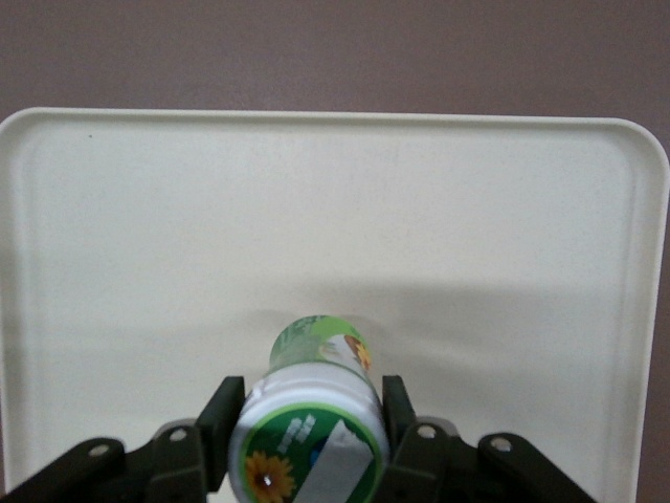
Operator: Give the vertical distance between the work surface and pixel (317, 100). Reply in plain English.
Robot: Measured up from the work surface, pixel (317, 100) is at 0.000 m.
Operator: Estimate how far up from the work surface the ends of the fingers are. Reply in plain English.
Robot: The tool tip's height over the work surface is 0.094 m.
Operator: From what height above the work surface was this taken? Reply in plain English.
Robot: The camera is 0.242 m above the work surface.
